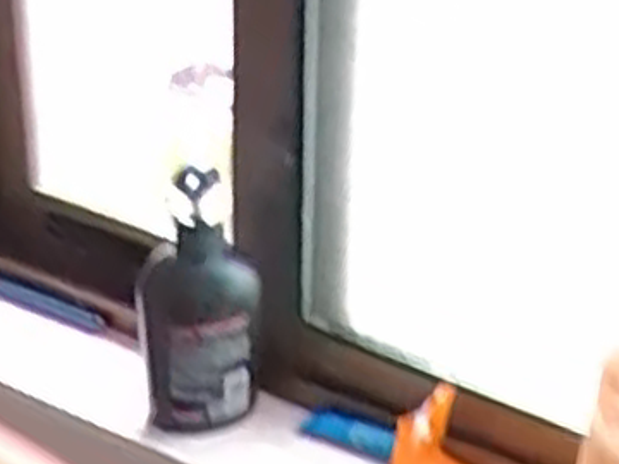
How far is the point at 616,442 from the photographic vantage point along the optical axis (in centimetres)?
62.2

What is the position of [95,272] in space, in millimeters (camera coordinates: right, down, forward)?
(-192, 36, 1038)

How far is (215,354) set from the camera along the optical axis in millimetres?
794

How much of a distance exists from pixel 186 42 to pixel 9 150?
257 mm

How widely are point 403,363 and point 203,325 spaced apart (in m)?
0.143

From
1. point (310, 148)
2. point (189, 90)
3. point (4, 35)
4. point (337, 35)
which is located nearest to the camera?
point (337, 35)

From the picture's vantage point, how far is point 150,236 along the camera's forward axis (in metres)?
0.975

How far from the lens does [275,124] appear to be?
80.9cm

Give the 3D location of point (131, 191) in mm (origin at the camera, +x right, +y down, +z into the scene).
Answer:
(-153, -35, 990)

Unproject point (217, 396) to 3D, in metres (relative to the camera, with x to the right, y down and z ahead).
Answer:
(-0.066, 0.119, 0.829)

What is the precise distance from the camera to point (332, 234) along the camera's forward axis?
810 mm

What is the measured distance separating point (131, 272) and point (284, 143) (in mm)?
260

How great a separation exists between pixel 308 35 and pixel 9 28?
36.5 centimetres

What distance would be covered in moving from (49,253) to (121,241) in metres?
0.084

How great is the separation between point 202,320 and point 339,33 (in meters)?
0.216

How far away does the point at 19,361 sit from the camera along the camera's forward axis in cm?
100.2

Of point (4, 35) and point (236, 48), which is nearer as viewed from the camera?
point (236, 48)

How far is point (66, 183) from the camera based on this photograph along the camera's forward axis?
1.032 m

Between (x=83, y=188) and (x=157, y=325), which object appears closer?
(x=157, y=325)

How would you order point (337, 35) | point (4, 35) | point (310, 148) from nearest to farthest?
point (337, 35) → point (310, 148) → point (4, 35)

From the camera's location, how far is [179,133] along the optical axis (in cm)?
93.8

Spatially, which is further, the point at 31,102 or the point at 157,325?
the point at 31,102

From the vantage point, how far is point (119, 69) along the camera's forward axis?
0.952 meters
